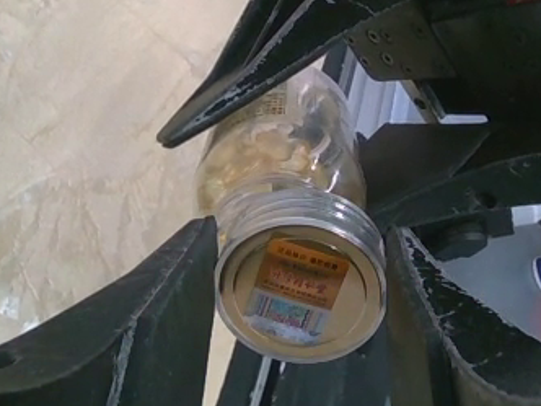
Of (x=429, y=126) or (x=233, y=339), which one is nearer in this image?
(x=429, y=126)

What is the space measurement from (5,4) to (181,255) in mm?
312

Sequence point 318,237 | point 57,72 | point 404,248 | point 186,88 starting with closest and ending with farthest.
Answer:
1. point 404,248
2. point 318,237
3. point 57,72
4. point 186,88

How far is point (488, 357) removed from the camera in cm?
7.3

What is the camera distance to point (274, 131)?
18.5 cm

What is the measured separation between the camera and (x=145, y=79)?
433mm

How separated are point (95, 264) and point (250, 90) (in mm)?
210

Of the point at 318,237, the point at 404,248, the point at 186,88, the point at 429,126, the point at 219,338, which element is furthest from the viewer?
the point at 186,88

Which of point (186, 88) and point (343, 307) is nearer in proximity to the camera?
point (343, 307)

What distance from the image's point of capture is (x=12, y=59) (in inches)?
14.28

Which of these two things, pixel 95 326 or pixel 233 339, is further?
pixel 233 339

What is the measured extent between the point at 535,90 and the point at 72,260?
0.26 m

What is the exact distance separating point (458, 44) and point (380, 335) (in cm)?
37.9

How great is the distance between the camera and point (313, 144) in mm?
187

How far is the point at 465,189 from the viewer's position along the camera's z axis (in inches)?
7.68

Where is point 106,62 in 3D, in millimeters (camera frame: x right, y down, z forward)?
(-105, -91, 413)

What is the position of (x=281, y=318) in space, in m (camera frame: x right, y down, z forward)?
(0.003, 0.026, 0.149)

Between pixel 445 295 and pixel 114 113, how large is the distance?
341 millimetres

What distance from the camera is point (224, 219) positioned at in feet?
0.51

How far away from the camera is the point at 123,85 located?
41.7 cm

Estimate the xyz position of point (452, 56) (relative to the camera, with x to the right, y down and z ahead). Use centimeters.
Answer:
(5.8, -4.7, 19.5)

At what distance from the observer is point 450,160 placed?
199 mm

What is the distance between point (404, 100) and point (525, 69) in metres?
0.53
